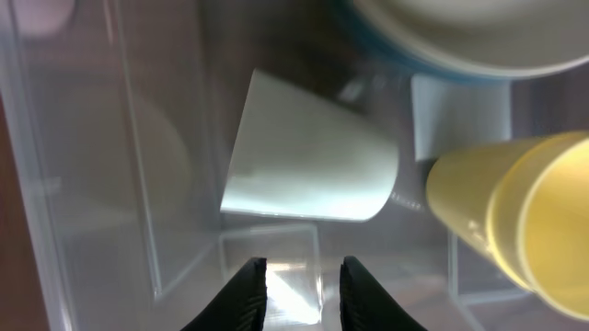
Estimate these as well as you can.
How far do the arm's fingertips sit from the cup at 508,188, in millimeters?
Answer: 100 mm
